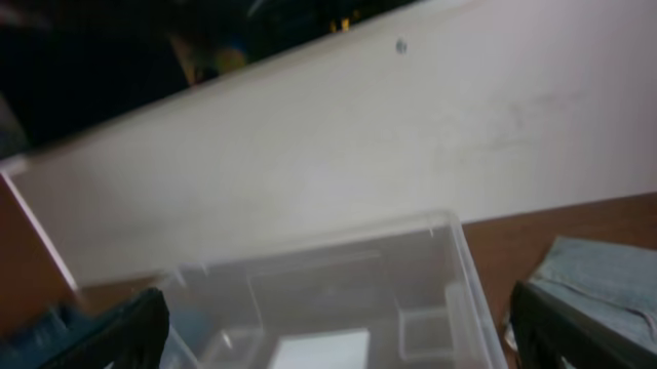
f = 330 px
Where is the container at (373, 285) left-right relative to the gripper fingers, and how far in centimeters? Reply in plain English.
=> The TCP must translate sideways to align with the container, by 5.8 centimetres right.
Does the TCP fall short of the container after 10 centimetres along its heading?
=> yes
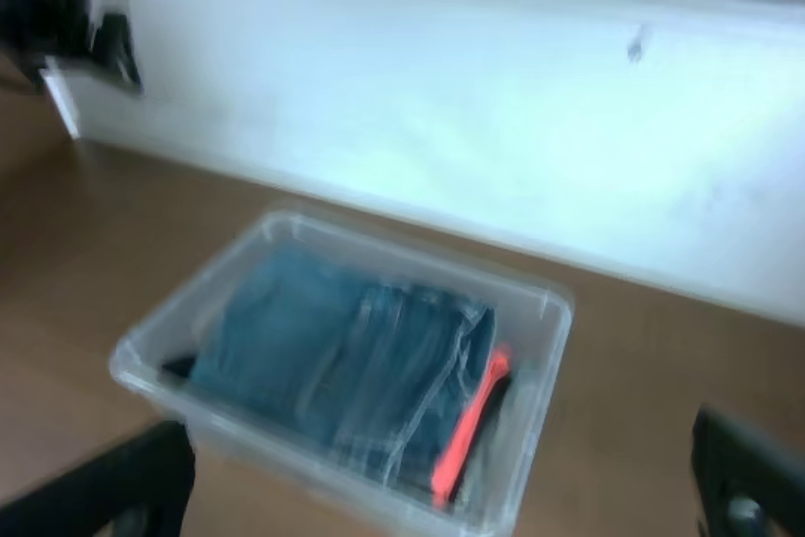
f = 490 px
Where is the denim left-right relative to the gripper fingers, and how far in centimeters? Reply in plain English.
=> The TCP must translate sideways to align with the denim, by 8.3 centimetres left.
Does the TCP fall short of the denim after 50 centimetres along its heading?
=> no
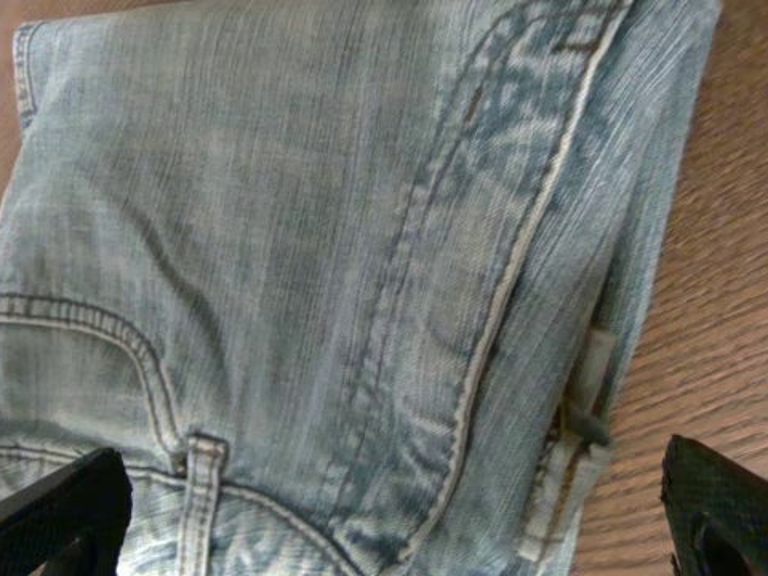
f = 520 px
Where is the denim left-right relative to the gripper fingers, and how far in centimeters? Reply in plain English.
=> The TCP must translate sideways to align with the denim, by 1.4 centimetres left.
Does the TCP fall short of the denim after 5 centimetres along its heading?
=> yes
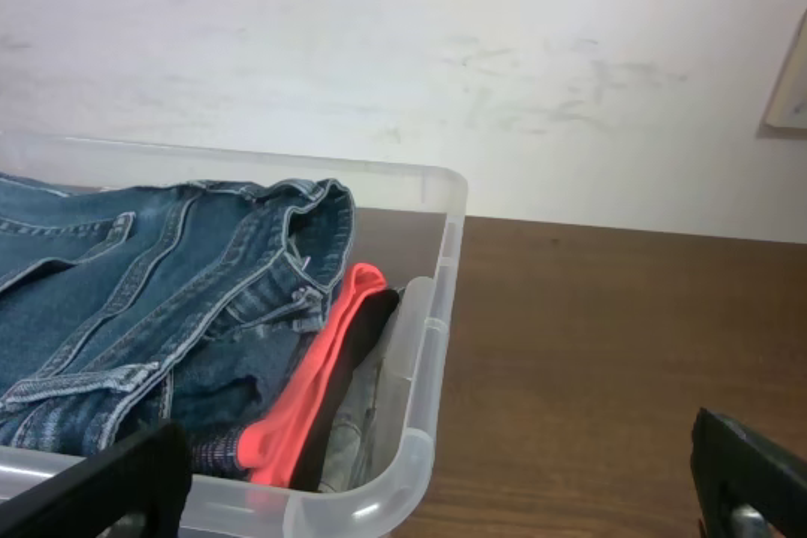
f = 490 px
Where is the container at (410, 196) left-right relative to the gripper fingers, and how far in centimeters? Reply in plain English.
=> The TCP must translate sideways to align with the container, by 0.9 centimetres left.
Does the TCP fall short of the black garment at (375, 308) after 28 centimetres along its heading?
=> no
